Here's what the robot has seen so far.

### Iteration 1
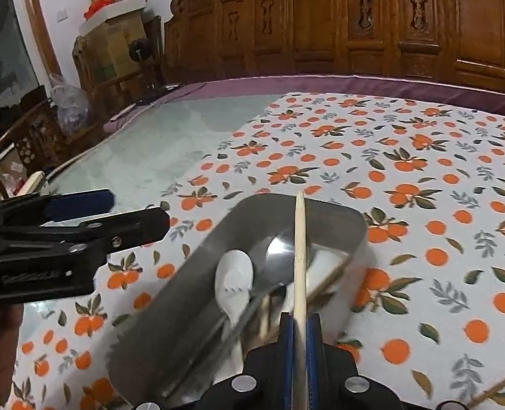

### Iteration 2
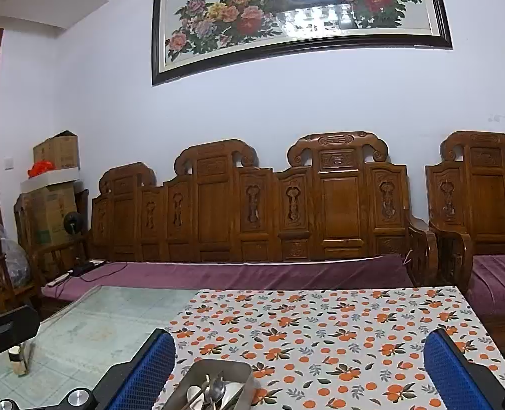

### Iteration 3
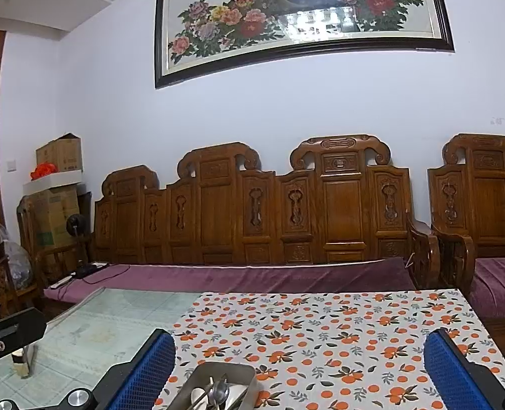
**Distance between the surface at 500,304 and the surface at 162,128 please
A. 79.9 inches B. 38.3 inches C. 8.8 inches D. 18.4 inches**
A

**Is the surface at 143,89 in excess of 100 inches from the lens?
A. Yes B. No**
B

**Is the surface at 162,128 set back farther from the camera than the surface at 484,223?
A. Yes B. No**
A

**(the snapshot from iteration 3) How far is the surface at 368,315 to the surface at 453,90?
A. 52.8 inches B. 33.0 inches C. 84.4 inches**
A

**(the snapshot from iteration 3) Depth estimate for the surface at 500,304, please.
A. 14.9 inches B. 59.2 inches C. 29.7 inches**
C

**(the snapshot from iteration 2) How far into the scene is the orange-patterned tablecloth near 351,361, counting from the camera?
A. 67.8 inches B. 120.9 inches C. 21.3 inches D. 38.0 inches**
C

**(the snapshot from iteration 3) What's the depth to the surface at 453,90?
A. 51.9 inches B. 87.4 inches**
A

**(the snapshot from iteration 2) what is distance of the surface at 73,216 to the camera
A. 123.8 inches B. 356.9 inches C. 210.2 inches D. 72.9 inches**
D

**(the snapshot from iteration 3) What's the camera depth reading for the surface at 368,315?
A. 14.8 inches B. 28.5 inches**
B

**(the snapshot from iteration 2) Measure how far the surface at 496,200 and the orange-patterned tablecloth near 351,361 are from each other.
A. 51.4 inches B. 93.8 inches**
A

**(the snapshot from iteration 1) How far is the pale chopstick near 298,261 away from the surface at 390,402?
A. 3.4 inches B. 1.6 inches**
A

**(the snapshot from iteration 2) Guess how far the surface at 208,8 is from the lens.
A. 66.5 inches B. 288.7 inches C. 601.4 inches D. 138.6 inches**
A

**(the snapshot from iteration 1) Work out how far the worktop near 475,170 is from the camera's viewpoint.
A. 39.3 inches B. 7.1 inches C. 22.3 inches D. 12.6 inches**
D

